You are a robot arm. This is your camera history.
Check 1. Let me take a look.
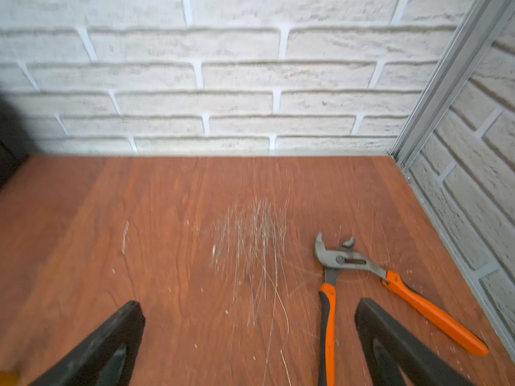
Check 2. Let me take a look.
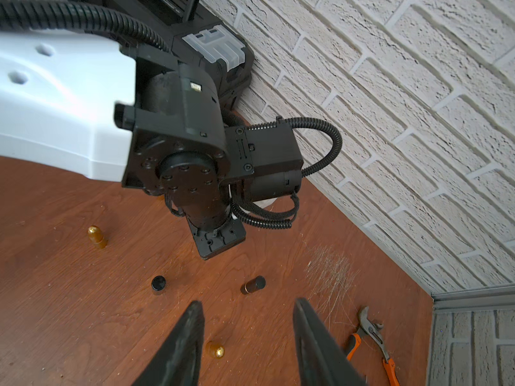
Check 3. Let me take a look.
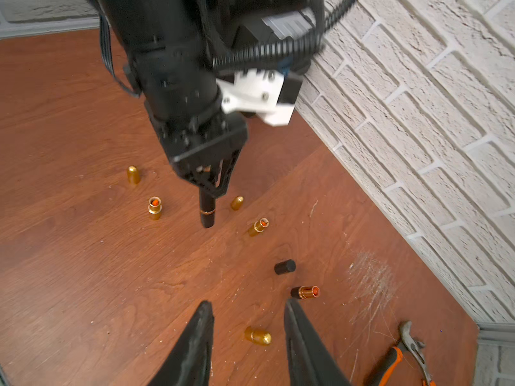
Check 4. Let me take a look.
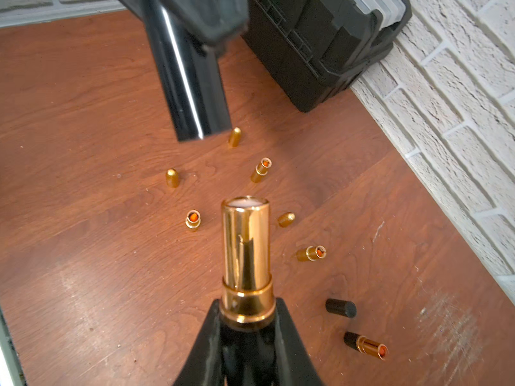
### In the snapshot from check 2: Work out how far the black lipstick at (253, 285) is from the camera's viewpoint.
385 mm

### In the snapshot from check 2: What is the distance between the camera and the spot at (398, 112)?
458 mm

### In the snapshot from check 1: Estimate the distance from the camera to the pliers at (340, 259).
290 mm

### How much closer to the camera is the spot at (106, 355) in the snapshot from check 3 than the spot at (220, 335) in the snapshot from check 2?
105 mm

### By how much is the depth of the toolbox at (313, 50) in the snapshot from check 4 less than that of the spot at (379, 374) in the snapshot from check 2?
113 mm

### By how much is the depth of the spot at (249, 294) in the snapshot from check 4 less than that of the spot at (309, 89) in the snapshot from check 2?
468 mm

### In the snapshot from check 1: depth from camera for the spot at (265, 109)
418 mm

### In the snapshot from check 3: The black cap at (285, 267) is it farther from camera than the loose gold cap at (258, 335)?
yep

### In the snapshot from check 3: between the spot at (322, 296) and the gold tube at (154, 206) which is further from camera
the spot at (322, 296)

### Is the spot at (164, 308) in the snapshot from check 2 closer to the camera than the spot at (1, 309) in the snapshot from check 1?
nope

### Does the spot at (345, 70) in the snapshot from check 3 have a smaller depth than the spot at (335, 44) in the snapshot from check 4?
nope

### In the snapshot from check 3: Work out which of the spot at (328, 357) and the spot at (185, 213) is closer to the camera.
the spot at (328, 357)

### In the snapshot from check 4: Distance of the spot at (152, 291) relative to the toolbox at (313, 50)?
421 mm

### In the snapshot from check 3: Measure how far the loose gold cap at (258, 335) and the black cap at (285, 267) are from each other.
111 mm

